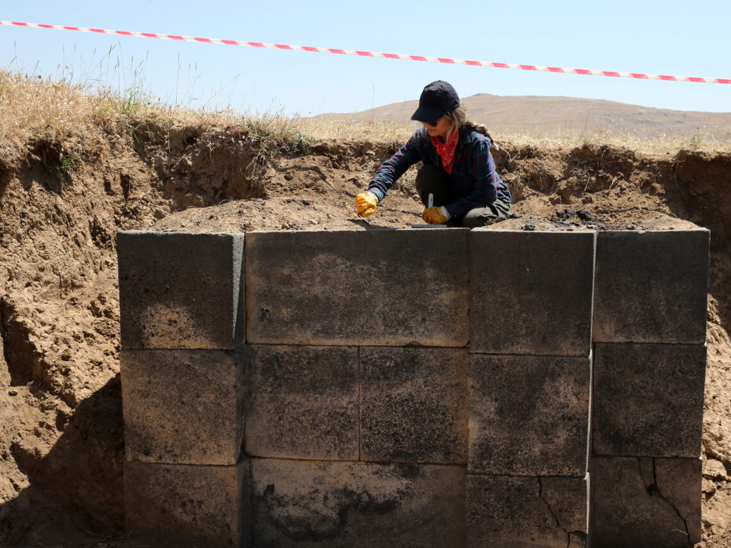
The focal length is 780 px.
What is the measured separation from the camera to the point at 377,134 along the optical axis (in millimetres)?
7988

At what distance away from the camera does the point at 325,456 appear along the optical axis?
4394 millimetres

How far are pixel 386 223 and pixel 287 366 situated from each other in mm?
2770

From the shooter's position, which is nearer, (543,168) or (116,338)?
(116,338)

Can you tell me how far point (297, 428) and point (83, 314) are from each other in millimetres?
2007

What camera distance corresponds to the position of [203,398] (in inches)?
173

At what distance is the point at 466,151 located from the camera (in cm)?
506

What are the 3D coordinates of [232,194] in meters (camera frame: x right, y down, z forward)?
(-1.21, -0.72, 7.27)

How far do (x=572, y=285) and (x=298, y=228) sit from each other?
1741 mm

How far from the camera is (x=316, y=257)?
170 inches

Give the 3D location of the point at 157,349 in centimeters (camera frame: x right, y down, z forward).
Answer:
(-115, 42, 445)

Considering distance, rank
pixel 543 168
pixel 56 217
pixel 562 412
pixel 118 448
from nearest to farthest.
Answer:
1. pixel 562 412
2. pixel 118 448
3. pixel 56 217
4. pixel 543 168

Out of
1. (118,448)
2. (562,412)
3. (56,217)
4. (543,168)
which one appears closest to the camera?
(562,412)

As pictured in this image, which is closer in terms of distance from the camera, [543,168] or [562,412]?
[562,412]

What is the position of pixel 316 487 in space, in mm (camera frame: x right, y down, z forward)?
(-280, 1218, 4460)

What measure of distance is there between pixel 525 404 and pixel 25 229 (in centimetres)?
362

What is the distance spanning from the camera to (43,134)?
578 centimetres

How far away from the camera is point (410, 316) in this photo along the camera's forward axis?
13.9 feet

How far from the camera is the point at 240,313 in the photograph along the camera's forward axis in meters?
4.39

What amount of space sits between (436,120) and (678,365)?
2083mm

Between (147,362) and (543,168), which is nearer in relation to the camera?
(147,362)

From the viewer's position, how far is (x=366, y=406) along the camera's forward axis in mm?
4326

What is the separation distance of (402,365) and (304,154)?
3.77 meters
